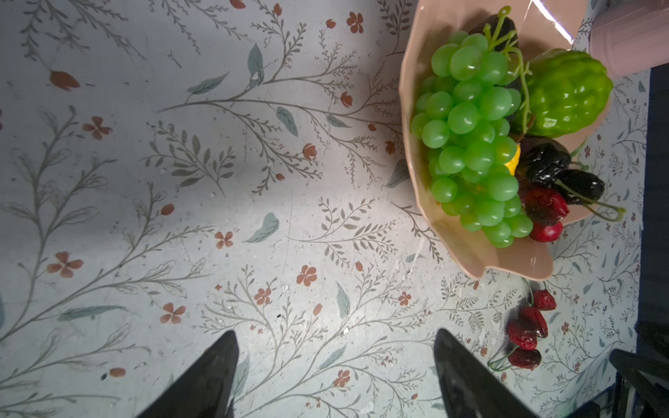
Quick one: the surface at (548, 319) nearer the lens than the surface at (478, 219)?
[A] Yes
[B] No
B

Farther one, the surface at (568, 403) or the surface at (500, 246)?
[A] the surface at (568, 403)
[B] the surface at (500, 246)
A

How far is the surface at (120, 272) from where the picture was taken?
[A] 6 inches
[B] 3 inches
A

Let me know the depth of the surface at (61, 225).
[A] 10 inches
[B] 5 inches
B

camera to the surface at (372, 314) distance pls
[A] 2 inches
[B] 5 inches
[C] 9 inches
[D] 3 inches
C

Find the real distance, not the image one, between the surface at (500, 246) and the surface at (372, 314).
[A] 2 inches
[B] 3 inches
[C] 1 inch
[D] 5 inches
D

